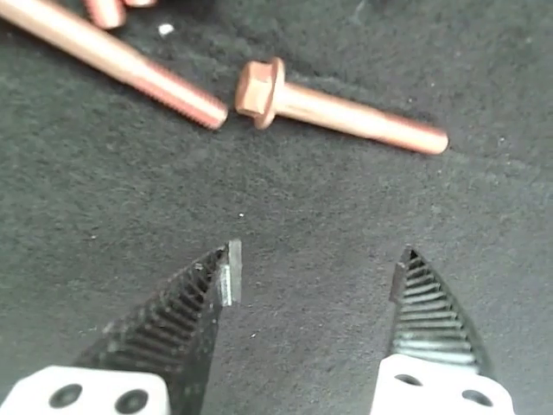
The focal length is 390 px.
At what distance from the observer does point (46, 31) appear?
110mm

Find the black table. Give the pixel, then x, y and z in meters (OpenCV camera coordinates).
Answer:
(104,216), at (-0.060, 0.005, 0.143)

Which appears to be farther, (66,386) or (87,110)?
(87,110)

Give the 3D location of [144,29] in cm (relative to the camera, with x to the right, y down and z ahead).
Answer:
(-3.7, -5.1, 11.8)

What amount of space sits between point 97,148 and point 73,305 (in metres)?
0.069

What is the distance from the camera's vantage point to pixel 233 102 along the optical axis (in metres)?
0.129

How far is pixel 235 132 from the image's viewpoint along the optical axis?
0.133 metres

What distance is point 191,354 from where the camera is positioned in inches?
3.54

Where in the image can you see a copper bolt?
[346,113]

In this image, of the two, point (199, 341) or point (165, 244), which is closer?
point (199, 341)

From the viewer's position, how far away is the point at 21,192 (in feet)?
0.449

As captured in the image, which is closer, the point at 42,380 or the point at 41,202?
the point at 42,380

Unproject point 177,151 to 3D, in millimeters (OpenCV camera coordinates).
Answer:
(-31, -17, 134)

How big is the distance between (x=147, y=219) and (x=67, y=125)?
41 mm

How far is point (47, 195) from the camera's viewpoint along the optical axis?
138 mm

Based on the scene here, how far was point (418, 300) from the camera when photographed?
0.323ft

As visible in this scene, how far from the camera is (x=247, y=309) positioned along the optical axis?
0.165 meters

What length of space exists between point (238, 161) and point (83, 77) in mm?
55

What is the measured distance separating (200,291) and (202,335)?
0.012 metres
